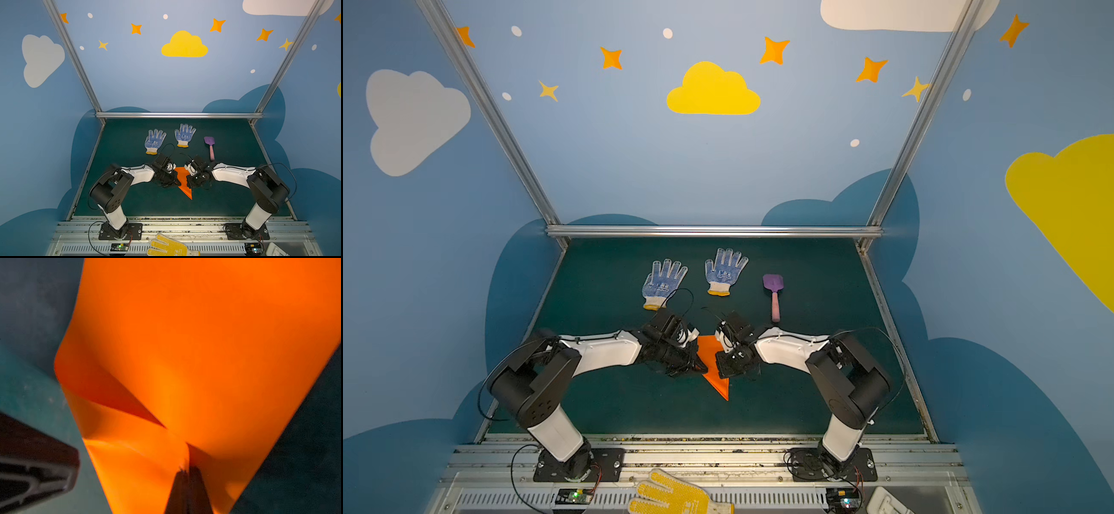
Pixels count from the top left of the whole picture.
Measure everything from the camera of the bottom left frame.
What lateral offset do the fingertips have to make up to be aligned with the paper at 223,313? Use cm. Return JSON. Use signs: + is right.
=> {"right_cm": 1.5}
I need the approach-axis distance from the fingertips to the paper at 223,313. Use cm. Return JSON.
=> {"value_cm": 0.9}
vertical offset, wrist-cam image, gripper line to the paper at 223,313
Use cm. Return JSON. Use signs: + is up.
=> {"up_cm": 6.8}
